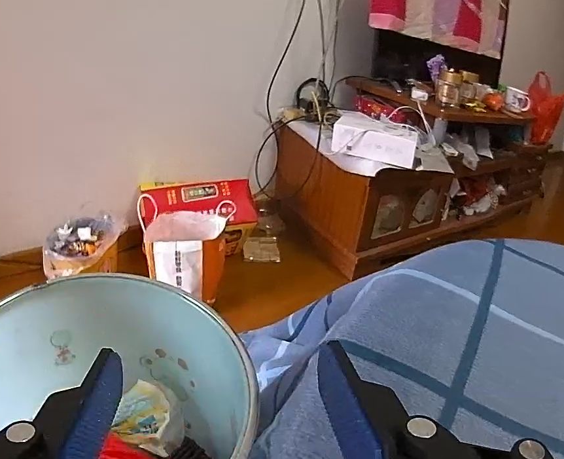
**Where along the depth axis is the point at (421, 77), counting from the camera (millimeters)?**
1491

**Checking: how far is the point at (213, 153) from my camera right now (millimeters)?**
1379

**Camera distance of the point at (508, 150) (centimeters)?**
159.2

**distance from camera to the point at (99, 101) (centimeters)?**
109.1

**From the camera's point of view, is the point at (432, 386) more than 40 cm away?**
No.

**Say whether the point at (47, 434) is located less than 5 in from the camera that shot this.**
Yes.

